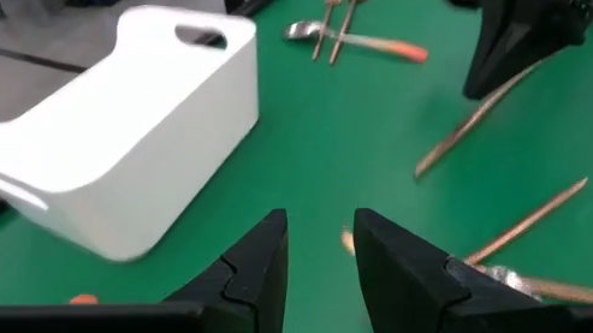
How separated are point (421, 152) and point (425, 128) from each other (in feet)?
0.099

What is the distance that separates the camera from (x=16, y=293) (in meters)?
0.243

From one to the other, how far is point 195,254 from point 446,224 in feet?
0.538

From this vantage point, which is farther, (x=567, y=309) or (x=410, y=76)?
(x=410, y=76)

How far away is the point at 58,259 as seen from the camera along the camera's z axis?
0.259 m

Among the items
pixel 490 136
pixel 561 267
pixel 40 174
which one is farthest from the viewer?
pixel 490 136

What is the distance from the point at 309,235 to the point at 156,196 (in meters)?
0.101

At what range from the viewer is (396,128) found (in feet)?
1.065

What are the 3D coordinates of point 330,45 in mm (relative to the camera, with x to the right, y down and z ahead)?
(37, -135, 432)

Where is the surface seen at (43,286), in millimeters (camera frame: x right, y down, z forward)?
(-163, 77, 245)

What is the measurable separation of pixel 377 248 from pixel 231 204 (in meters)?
0.207

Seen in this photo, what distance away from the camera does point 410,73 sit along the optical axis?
1.238 ft

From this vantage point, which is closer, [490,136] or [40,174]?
[40,174]

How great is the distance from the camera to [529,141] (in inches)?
11.73

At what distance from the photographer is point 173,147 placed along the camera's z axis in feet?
0.802

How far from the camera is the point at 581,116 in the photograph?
1.028 feet

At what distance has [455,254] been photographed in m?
0.238

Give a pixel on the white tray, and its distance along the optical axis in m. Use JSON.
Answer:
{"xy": [124, 119], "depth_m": 0.345}
